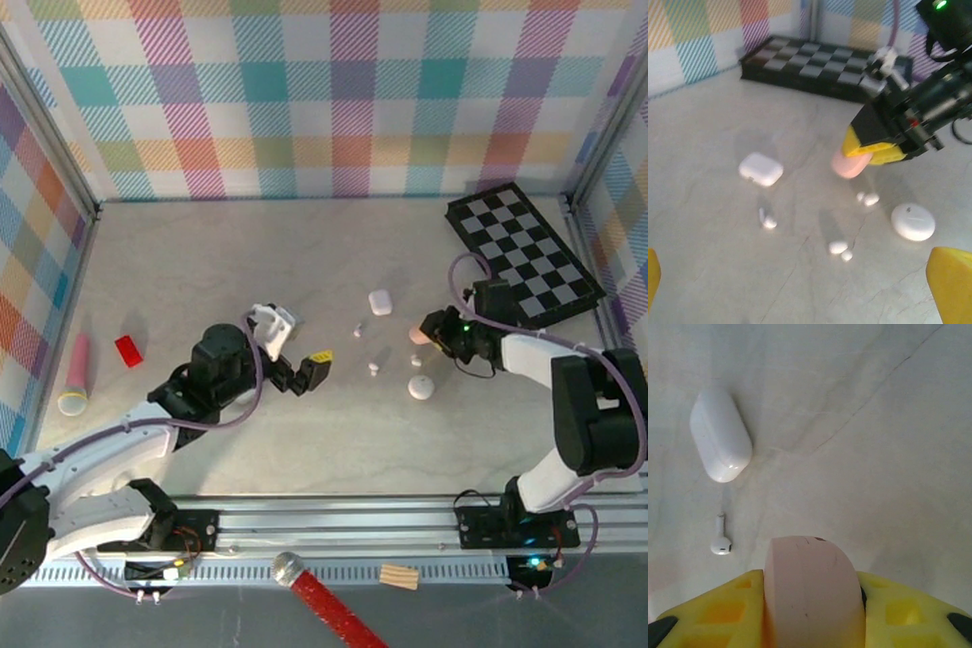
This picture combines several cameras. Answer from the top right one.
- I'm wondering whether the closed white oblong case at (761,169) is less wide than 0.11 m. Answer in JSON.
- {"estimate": true}
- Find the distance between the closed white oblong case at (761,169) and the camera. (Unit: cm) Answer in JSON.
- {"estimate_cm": 36.3}
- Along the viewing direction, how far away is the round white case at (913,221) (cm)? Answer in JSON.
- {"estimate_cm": 30.6}
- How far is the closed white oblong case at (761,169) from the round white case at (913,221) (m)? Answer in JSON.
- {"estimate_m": 0.200}
